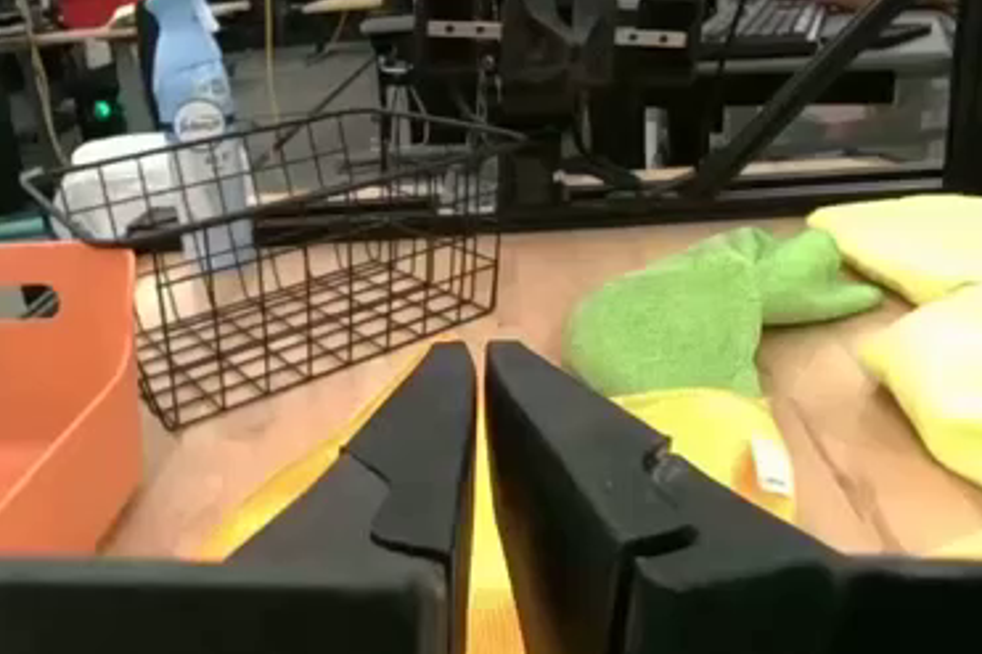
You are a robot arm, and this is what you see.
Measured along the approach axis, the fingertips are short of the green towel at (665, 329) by 330 mm.
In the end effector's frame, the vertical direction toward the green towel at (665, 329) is down.
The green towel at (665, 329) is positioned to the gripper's right.
